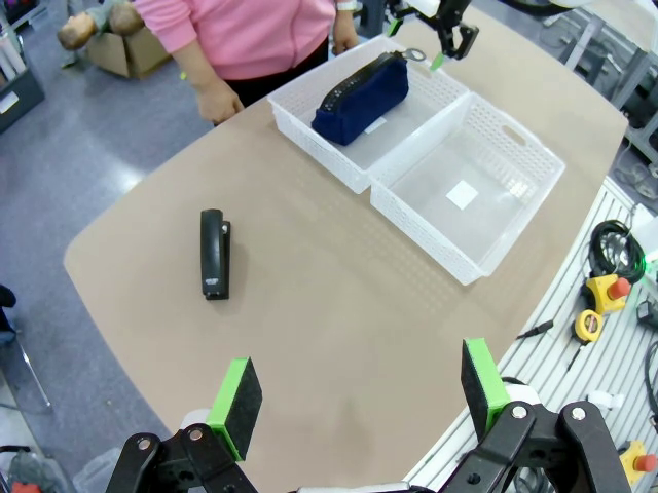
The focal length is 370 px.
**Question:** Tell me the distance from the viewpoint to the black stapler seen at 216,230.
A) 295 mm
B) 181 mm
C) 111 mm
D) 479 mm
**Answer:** D)

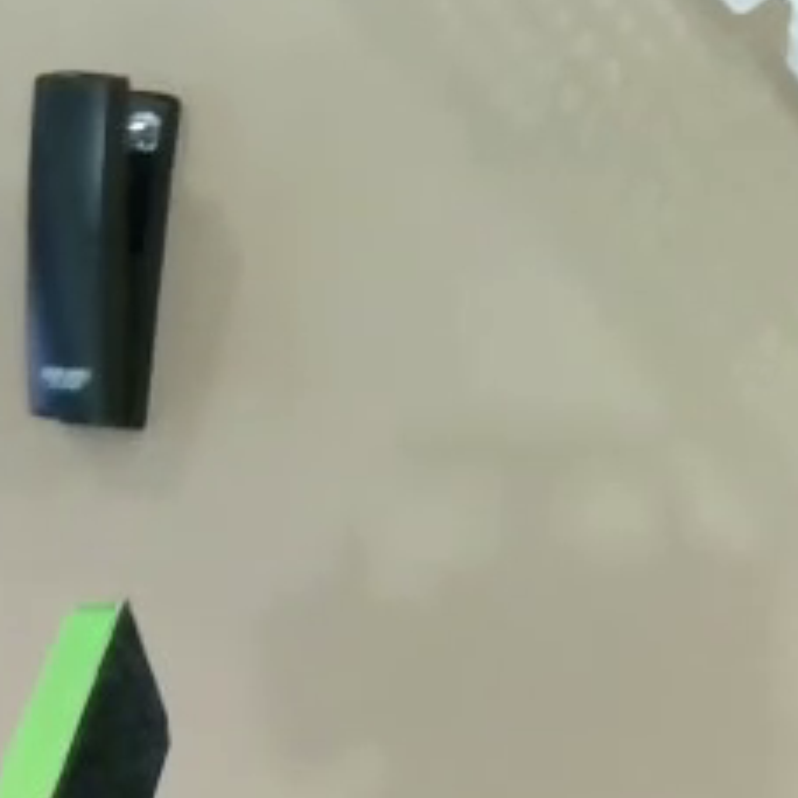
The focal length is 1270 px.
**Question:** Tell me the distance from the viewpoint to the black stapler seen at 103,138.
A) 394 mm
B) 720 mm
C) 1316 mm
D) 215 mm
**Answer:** A)

